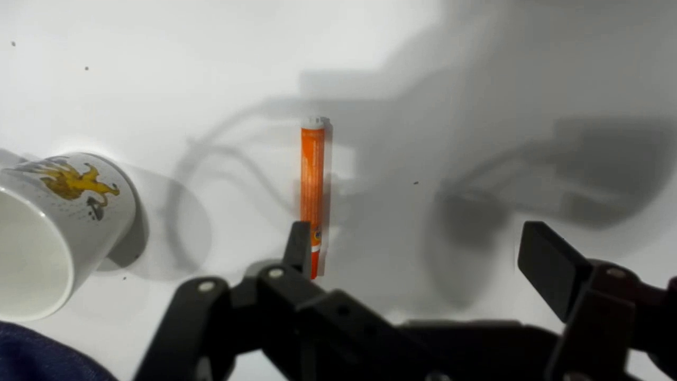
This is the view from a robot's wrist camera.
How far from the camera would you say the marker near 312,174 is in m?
0.279 m.
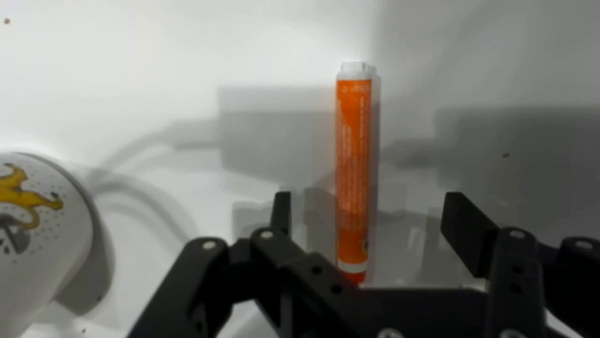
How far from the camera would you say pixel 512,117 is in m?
0.170 m.
